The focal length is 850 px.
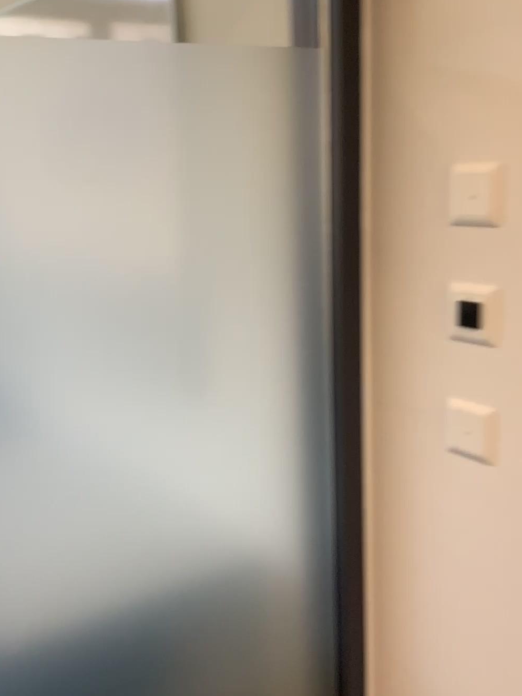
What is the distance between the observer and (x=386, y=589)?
1.59 m

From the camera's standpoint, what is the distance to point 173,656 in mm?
1399

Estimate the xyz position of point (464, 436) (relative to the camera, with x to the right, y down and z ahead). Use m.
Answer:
(0.33, 0.14, 1.37)

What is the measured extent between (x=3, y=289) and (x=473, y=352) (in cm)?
71

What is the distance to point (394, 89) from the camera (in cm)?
138

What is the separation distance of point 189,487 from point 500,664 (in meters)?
0.57

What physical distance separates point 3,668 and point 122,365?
473mm

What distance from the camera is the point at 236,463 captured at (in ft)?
4.65

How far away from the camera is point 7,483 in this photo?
3.83 ft

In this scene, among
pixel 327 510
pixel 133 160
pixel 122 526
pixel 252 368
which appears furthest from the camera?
pixel 327 510

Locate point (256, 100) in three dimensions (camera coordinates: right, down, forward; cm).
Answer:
(-1, -40, 135)

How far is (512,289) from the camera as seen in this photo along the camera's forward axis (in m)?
1.23

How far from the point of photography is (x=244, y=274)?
1.36m

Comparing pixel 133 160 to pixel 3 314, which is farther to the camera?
pixel 133 160

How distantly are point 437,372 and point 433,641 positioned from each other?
1.59 ft

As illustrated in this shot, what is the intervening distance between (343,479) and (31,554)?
23.5 inches

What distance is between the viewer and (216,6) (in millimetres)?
1744

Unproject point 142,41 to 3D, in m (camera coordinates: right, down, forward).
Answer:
(-0.18, -0.46, 1.27)

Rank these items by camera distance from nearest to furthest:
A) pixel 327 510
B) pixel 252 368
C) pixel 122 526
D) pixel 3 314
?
pixel 3 314 < pixel 122 526 < pixel 252 368 < pixel 327 510

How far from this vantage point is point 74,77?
3.72ft

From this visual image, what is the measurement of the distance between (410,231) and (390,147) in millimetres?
141

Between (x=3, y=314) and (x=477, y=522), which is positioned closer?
(x=3, y=314)
